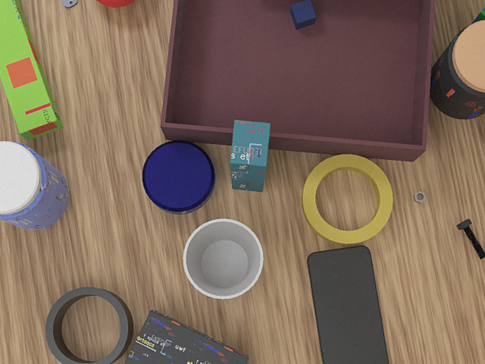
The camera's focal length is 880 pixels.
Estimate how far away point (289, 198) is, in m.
1.050
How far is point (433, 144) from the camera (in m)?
1.060
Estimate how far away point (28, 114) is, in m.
1.026
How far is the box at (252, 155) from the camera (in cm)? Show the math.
True size ≈ 3.6 cm
Opposite edges: (231, 154), (267, 157)
Size in pixels = √((267 − 231)² + (157 − 154)²) = 36 px
Distance = focal length × true size ÷ size in pixels = 880 × 3.6 ÷ 36 = 88.0 cm
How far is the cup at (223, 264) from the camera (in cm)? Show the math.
True size ≈ 8.7 cm
Opposite edges: (223, 218), (223, 298)
Size in pixels = 298 − 218 = 80 px
Distance = focal length × true size ÷ size in pixels = 880 × 8.7 ÷ 80 = 95.7 cm
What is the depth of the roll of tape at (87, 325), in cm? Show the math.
True size ≈ 9.7 cm
Opposite edges: (45, 325), (132, 325)
Size in pixels = 132 − 45 = 87 px
Distance = focal length × true size ÷ size in pixels = 880 × 9.7 ÷ 87 = 98.1 cm
